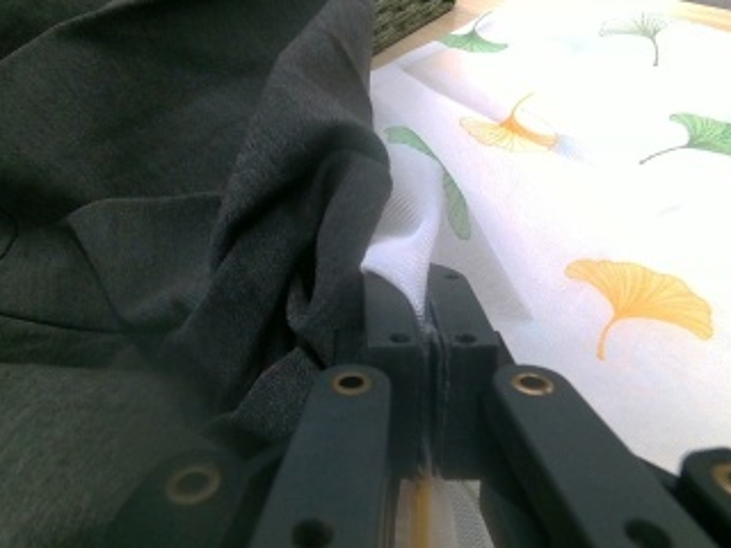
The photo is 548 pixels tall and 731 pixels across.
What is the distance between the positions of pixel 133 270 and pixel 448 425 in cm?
17.4

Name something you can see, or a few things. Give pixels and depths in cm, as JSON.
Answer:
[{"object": "white leaf-print bag", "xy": [663, 206], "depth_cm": 23.2}]

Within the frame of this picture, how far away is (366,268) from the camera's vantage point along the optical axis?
0.115m

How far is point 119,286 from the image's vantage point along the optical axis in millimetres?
211

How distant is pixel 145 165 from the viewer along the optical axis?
22.2cm

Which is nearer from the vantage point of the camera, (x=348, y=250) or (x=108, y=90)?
(x=348, y=250)

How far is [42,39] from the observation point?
20.4 cm

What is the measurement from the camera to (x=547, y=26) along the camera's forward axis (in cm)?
35.1

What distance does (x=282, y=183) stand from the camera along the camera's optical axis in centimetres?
13.6

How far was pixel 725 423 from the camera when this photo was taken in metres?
0.168

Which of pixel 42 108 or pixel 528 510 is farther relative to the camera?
pixel 42 108

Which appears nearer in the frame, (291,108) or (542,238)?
(291,108)

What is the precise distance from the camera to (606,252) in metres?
0.221

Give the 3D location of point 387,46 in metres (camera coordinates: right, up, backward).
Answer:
(0.016, 0.165, -0.358)

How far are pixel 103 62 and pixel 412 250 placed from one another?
6.83 inches

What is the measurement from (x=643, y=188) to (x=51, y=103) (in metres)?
0.273

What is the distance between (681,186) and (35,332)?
0.990ft

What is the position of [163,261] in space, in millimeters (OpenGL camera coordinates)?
(-87, 5, -213)
